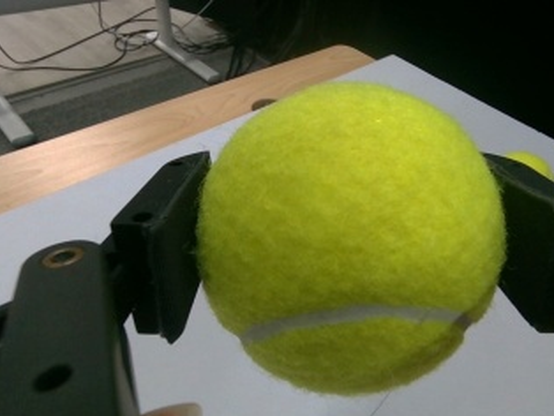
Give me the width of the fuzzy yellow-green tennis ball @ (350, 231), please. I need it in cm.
5.3 centimetres
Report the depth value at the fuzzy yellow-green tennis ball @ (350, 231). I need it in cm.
5.2 centimetres
